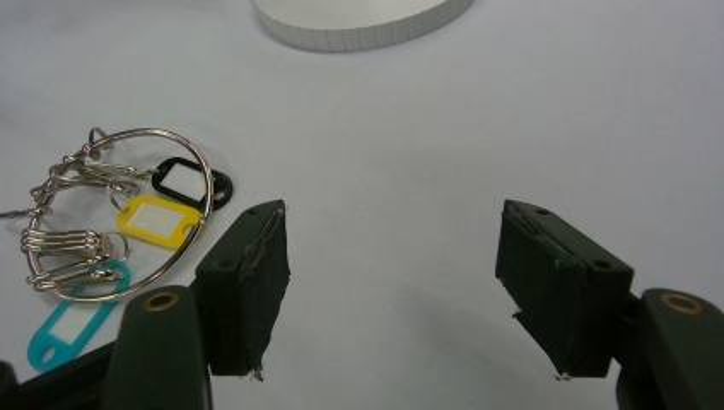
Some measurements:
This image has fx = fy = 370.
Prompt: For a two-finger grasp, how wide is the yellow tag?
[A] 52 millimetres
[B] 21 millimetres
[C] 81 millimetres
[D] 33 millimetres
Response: [B]

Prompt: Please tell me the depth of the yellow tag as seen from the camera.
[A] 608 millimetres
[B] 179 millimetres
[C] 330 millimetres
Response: [B]

